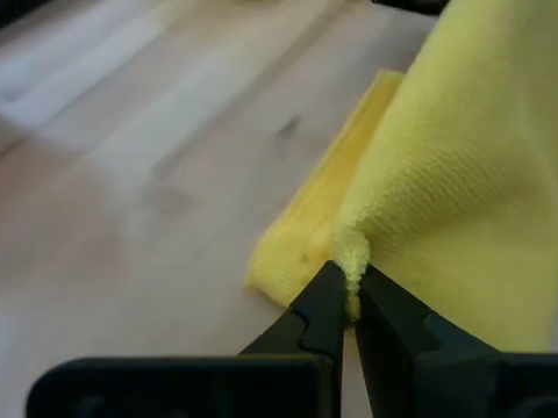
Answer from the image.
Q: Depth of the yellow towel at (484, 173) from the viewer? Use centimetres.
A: 10.3 cm
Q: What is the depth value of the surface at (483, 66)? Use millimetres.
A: 111 mm
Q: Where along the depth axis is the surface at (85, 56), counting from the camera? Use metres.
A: 0.294 m
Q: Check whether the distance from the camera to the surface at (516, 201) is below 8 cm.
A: no
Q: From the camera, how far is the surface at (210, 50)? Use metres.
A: 0.275 m
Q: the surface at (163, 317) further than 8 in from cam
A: no
